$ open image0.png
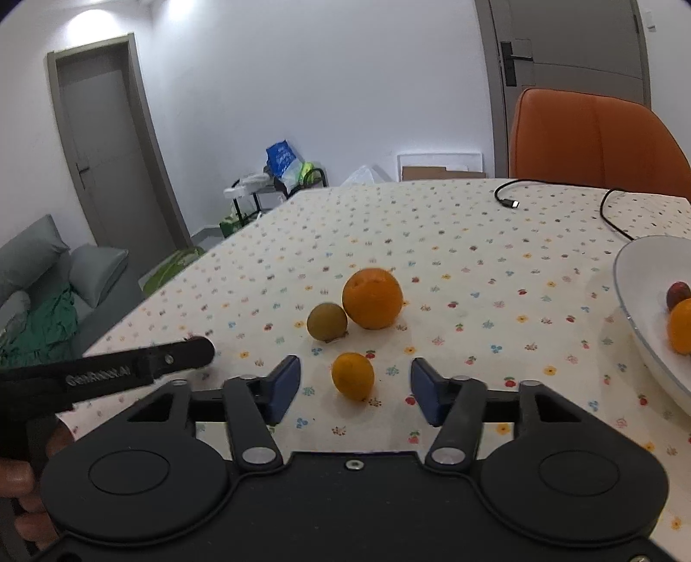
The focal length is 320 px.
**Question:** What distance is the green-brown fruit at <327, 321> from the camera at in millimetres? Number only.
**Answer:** 211

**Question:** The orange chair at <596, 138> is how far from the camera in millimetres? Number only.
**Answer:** 460

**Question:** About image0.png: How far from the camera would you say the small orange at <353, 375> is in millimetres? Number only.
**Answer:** 167

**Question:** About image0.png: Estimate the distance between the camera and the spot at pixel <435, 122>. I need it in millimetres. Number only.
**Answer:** 1448

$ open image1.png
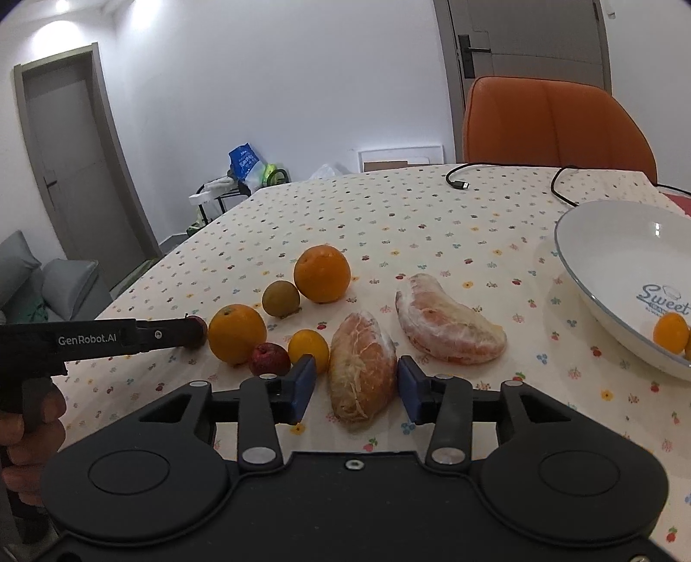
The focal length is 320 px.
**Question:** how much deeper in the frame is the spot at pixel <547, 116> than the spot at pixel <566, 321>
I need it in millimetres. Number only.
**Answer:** 339

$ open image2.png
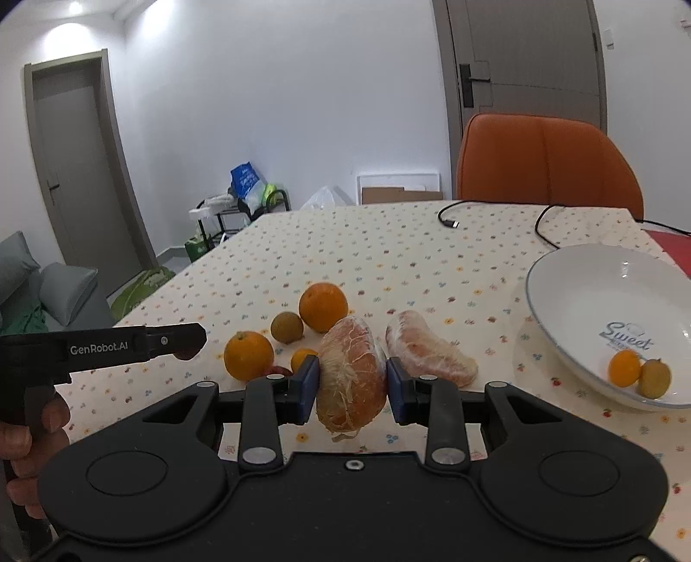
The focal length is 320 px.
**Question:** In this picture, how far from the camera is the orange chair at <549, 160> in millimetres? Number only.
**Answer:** 578

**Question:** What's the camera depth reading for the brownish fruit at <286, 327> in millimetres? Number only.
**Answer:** 255

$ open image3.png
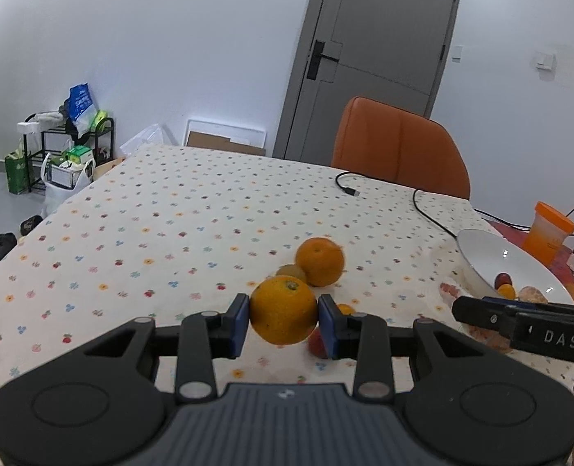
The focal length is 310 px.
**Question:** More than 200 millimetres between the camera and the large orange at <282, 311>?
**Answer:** no

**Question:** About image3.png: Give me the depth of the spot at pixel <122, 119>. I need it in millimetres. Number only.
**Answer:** 1527

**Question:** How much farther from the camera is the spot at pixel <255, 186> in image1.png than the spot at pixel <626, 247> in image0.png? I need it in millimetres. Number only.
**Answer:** 1544

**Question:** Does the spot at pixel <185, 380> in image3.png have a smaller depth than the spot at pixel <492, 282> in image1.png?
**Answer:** yes

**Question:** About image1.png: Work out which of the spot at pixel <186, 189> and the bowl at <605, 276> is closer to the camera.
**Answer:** bowl at <605, 276>

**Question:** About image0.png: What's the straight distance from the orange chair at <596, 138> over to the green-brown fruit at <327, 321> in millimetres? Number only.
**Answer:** 644

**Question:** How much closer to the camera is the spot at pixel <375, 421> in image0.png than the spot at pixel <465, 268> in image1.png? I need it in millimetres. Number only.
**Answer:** 77

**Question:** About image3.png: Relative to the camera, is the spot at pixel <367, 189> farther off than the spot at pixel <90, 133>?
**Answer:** no

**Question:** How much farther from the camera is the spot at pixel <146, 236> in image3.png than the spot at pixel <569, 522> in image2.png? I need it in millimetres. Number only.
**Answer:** 230

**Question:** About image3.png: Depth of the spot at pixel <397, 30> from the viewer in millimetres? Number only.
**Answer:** 1370

